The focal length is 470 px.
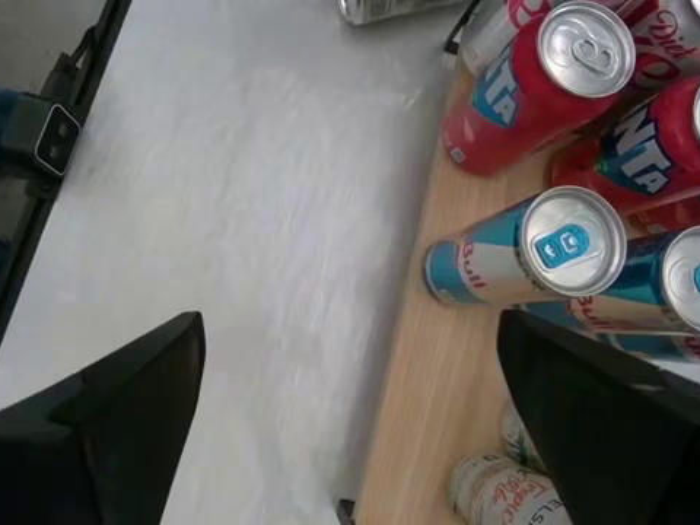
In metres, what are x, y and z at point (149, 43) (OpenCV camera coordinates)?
(-0.164, -0.180, 0.371)

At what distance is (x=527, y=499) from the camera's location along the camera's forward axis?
256mm

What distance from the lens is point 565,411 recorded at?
0.090 meters

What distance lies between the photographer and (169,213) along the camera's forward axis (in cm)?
35.7

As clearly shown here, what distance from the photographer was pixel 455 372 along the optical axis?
0.341 m

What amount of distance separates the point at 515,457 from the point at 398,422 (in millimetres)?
78

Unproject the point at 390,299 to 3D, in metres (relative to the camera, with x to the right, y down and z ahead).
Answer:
(0.031, 0.030, 0.384)

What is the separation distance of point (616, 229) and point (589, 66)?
3.47 inches

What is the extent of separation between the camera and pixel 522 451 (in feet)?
1.034

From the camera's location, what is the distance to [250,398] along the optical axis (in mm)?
351

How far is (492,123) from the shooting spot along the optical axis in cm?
29.5

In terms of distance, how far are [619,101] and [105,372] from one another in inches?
14.07

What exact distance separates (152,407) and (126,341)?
300mm

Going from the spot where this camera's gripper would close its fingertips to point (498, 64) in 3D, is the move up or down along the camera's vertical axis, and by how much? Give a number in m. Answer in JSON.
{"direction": "up", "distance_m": 0.131}

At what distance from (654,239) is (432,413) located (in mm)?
172

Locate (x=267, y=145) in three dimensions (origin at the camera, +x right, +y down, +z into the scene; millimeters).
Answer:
(-68, -96, 381)

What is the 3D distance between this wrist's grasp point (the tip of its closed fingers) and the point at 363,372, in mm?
271

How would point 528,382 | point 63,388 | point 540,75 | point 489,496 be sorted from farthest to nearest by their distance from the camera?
1. point 489,496
2. point 540,75
3. point 528,382
4. point 63,388

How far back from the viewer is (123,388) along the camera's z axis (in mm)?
66

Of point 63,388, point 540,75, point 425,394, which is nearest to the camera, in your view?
point 63,388

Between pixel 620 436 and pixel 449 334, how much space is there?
0.880ft

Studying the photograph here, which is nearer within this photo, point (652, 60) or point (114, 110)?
point (652, 60)

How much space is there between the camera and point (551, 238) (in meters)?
0.224

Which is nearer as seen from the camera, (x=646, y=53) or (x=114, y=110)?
(x=646, y=53)

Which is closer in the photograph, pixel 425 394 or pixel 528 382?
pixel 528 382

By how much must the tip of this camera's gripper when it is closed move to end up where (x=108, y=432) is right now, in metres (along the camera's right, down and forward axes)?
(-0.032, 0.004, -0.050)

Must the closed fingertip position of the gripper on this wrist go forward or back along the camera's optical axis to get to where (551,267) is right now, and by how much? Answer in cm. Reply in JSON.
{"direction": "forward", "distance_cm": 11.3}
